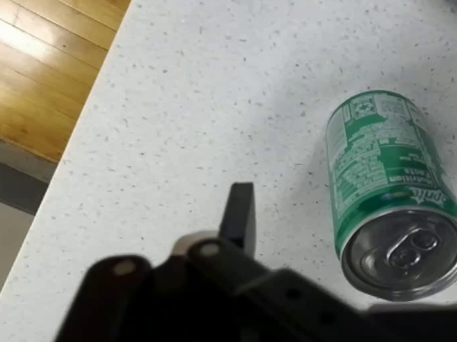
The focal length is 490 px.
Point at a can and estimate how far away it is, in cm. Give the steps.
Pixel: (400, 222)
Endpoints: (332, 214), (445, 177)
Size in pixels = √((445 − 332)² + (214 − 177)²) = 119 px
Physical size ≈ 5.0 cm
Distance from the camera = focal length × physical size / size in pixels = 490 × 5.0 / 119 = 20.6 cm
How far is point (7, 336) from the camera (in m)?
0.411
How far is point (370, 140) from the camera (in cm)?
22.7
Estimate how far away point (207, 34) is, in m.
0.256
